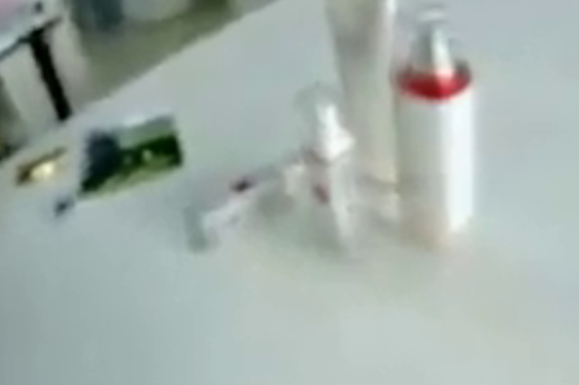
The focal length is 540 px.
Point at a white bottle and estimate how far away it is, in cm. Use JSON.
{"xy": [432, 80], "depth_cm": 31.0}
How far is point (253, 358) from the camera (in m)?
0.326
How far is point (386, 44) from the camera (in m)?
0.328
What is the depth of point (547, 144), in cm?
44.9
